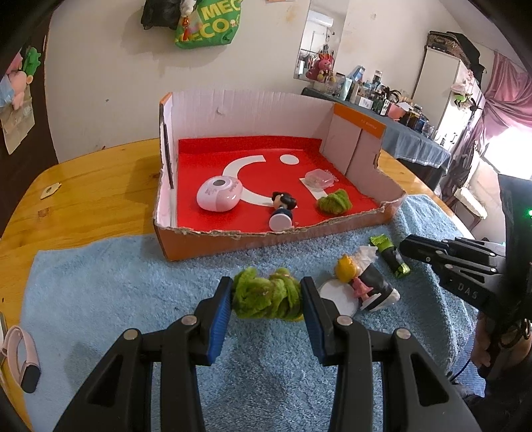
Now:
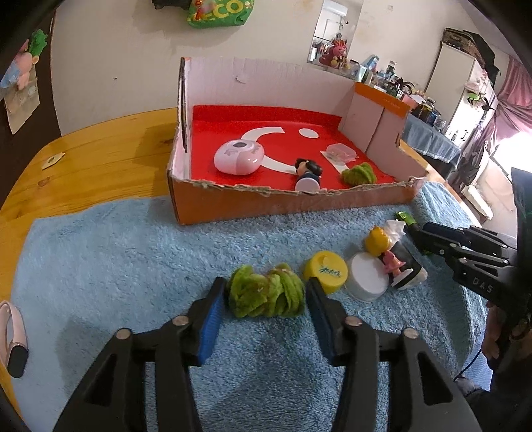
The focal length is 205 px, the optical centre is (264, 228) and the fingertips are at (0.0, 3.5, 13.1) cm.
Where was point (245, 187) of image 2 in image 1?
[219, 232]
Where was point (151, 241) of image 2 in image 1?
[144, 277]
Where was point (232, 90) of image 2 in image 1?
[214, 123]
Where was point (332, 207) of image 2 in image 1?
[306, 236]
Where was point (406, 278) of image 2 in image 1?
[374, 302]
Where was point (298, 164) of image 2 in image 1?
[274, 197]
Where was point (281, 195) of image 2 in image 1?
[250, 237]
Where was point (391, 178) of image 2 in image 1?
[369, 199]
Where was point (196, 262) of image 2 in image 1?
[183, 295]
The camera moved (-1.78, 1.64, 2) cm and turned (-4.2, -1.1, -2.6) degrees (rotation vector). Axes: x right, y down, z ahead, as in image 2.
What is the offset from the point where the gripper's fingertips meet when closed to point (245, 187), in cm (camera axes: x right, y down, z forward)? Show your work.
Same point in image 1: (219, 232)
Lens distortion: small
With the camera's turn undone = (219, 232) rotated by (4.2, 1.1, 2.6) degrees = (223, 215)
Parallax in y = 215 − 187 = 28 px
Pixels from centre = 215 − 228 = -13 px
Depth = (focal length × move down − pixels from centre × move ahead) / parallax = (205 × 1.64 − (-13) × 2) / 28 = (336.2 − (-26)) / 28 = 362.2 / 28 = 12.9 cm
Right of the camera = (x − centre x) × depth / focal length = (245 − 264) × 12.9 / 205 = -1.2 cm
Down from the camera = (y − centre y) × depth / focal length = (187 − 228) × 12.9 / 205 = -2.6 cm
From the fingertips = (right, down, depth) − fingertips = (-1.2, -2.6, 12.9) − (0.0, 3.5, 13.1) = (-1.2, -6.1, -0.2) cm
Would the fingertips close on that exact spot? no
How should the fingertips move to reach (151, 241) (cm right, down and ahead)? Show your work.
Same point in image 1: (144, 277)
Lens distortion: too large to triangulate
Estimated depth ≈ 13.9 cm
Right of the camera ≈ -8.6 cm
Down from the camera ≈ 1.0 cm
From the fingertips = (right, down, depth) − fingertips = (-8.6, 1.0, 13.9) − (0.0, 3.5, 13.1) = (-8.6, -2.5, 0.8) cm
Would the fingertips close on that exact spot? no
